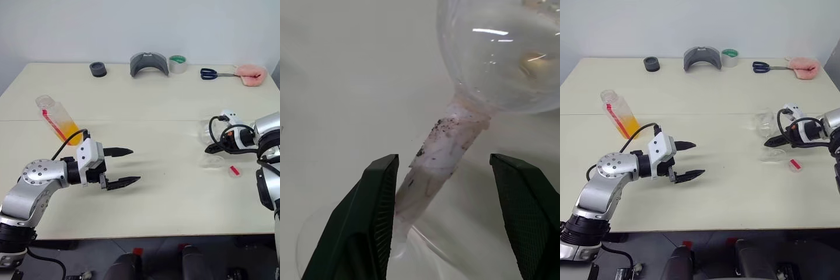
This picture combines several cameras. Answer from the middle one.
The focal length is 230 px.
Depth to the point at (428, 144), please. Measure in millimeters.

94 mm

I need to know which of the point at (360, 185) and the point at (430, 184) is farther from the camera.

the point at (430, 184)

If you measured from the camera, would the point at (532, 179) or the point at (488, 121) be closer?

the point at (532, 179)

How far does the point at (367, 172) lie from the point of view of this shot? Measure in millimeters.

77 mm

